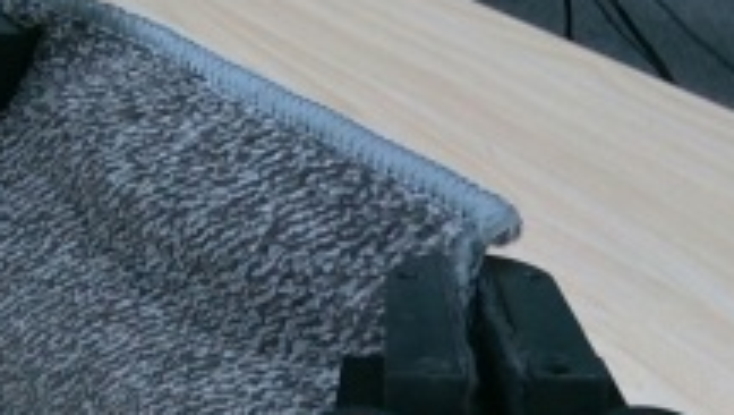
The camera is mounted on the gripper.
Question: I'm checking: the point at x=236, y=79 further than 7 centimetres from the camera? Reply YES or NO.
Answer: YES

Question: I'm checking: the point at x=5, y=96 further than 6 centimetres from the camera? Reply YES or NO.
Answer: YES

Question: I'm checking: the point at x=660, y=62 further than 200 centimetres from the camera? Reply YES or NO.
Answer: NO

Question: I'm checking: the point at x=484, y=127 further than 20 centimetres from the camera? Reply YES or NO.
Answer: YES

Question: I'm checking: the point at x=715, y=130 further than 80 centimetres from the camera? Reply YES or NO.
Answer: NO

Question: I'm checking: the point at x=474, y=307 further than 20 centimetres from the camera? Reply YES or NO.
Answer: NO

